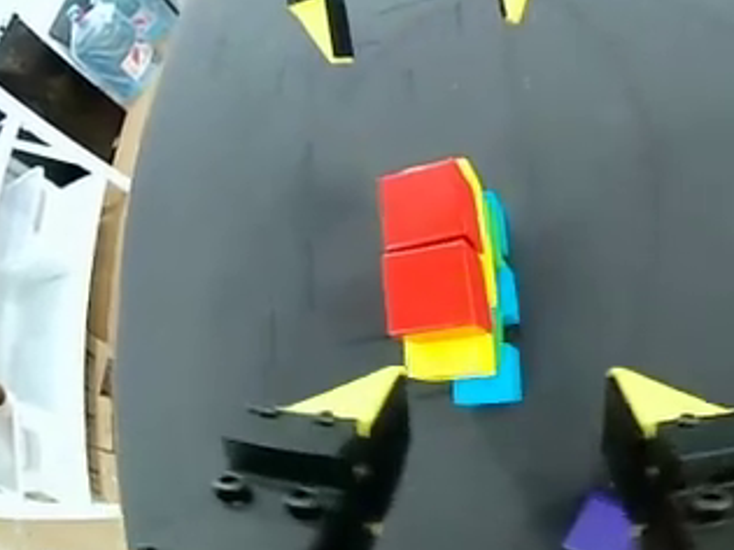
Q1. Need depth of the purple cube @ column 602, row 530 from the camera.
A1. Its depth is about 19.3 centimeters.

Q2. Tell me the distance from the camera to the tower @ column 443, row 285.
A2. 16.4 centimeters or so.

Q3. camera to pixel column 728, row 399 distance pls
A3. It's 20.3 centimeters away.

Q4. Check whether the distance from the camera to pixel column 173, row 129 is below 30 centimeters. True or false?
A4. False.

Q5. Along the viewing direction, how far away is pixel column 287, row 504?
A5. Approximately 7.5 centimeters.

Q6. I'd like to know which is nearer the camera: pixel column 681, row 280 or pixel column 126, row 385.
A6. The closer one is pixel column 681, row 280.

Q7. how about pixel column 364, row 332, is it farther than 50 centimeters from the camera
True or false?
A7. False.

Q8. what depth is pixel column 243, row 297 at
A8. The camera is 35.2 centimeters from pixel column 243, row 297.

